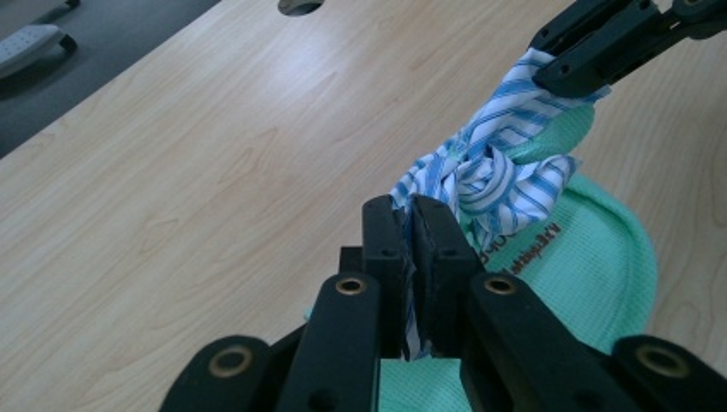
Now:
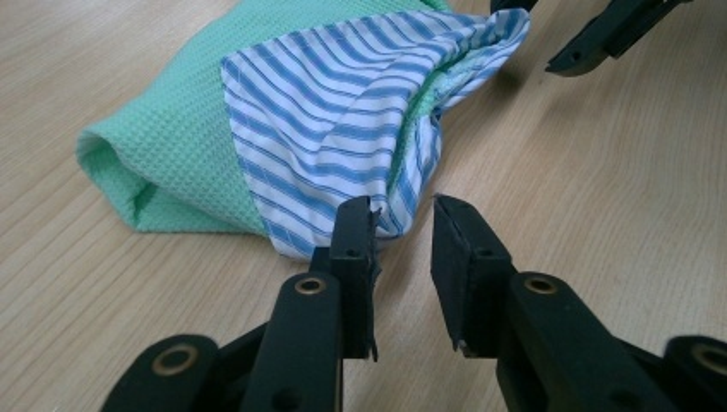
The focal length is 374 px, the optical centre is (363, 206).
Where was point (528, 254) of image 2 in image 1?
out of view
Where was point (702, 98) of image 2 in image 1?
out of view
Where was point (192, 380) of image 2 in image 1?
on the gripper
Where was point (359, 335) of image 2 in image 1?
on the gripper
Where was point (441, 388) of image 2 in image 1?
out of view
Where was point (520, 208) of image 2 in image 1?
out of view
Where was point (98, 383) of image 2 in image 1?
out of view
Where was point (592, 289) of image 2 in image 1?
out of view
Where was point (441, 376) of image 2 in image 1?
out of view
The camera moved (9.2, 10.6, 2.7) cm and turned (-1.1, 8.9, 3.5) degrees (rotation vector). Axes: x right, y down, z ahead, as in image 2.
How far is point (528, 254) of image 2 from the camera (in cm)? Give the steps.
In image 1: out of view, so can't triangulate
Depth by eye ~ 13.9 cm
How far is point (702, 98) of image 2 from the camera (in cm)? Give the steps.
In image 1: out of view, so can't triangulate
Depth by eye ~ 17.1 cm
